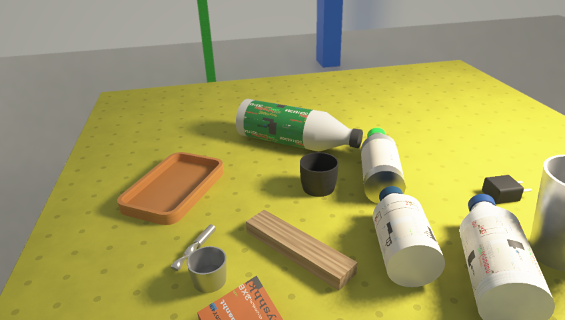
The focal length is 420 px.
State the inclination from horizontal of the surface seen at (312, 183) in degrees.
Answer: 86 deg
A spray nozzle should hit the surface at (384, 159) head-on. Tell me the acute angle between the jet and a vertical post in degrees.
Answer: 2 deg
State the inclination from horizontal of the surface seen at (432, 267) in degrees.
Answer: 90 deg
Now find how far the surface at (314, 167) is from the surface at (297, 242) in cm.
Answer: 16.1 cm
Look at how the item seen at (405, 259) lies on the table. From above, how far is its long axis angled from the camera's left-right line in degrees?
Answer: 89 deg
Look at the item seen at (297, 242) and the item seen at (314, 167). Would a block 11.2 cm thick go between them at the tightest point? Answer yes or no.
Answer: No
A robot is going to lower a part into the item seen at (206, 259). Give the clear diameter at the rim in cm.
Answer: 3.8 cm
